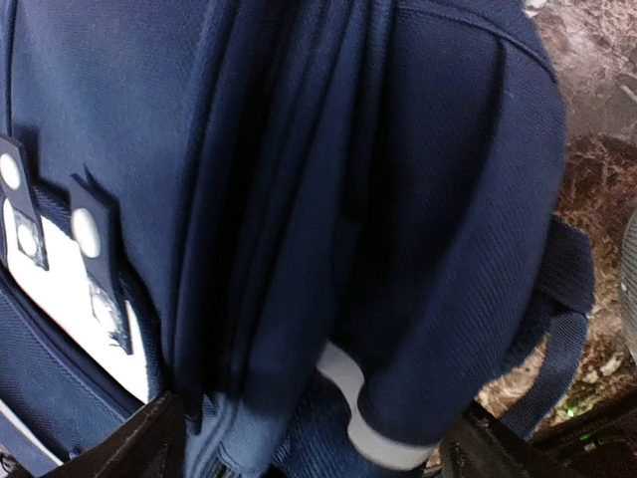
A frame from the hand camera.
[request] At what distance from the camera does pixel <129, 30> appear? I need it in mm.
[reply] 60 millimetres
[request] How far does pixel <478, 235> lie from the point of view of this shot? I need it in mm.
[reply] 58 millimetres
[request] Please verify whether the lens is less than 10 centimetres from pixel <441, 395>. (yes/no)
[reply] yes
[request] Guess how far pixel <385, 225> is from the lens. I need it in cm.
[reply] 7.2 centimetres
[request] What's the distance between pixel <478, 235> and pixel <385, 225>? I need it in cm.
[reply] 2.0 centimetres
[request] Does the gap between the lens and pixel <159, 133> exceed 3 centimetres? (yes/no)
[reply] yes
